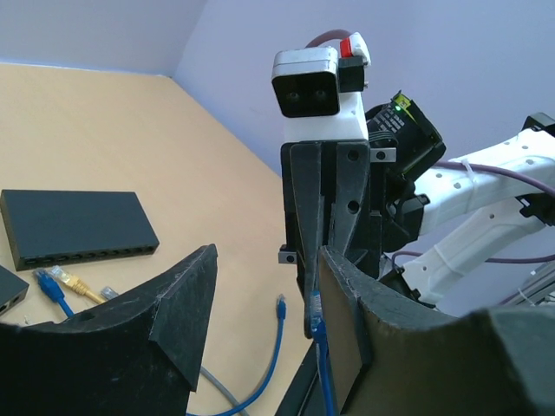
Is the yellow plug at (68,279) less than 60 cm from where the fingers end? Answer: Yes.
